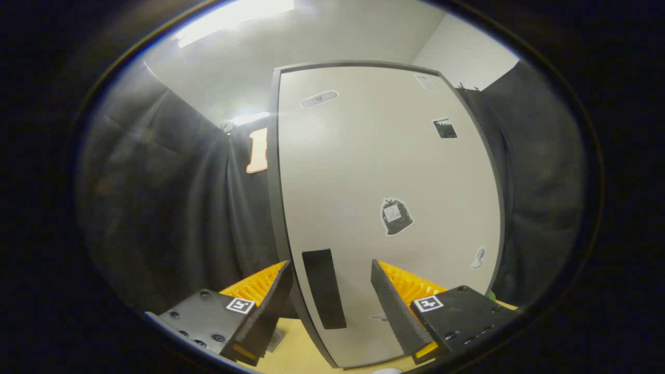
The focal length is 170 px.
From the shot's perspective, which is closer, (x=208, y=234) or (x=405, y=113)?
(x=405, y=113)

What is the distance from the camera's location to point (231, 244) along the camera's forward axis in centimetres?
85.1

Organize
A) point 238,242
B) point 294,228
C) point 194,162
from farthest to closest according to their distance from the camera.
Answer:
point 238,242, point 194,162, point 294,228

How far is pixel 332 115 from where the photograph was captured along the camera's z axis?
0.223 m

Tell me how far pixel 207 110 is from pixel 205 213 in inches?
48.24

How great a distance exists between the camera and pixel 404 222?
0.196 m

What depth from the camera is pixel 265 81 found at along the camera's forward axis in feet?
3.675

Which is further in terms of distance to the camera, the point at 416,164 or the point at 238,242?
the point at 238,242

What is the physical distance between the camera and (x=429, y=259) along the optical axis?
18.7 centimetres

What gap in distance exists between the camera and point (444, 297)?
0.199 ft

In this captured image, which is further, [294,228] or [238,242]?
[238,242]

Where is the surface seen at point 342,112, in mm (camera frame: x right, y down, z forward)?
(8, -137, 224)

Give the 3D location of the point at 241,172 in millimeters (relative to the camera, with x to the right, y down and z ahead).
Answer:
(-615, -159, 964)

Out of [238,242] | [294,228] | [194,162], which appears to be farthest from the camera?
[238,242]

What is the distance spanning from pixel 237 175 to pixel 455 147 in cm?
110.4

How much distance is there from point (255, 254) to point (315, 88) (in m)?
0.969

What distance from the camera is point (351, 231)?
0.634 ft

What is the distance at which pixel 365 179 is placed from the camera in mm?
205

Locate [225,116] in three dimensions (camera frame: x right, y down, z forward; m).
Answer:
(-0.964, -0.772, 1.091)

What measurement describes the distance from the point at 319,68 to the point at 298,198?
298 millimetres

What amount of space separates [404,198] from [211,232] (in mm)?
977

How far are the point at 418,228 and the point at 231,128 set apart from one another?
142.7 centimetres

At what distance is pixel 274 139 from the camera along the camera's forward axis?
0.699ft
